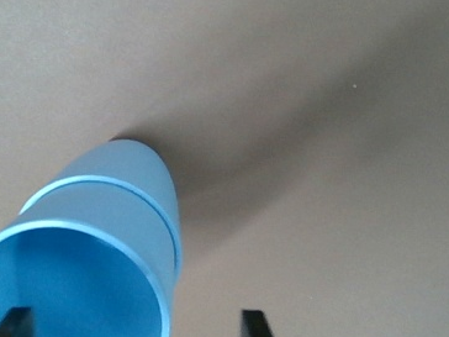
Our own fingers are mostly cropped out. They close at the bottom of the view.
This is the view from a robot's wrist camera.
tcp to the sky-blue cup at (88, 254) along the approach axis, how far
3.8 inches.
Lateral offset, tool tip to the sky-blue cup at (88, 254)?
Left 1.3 inches.
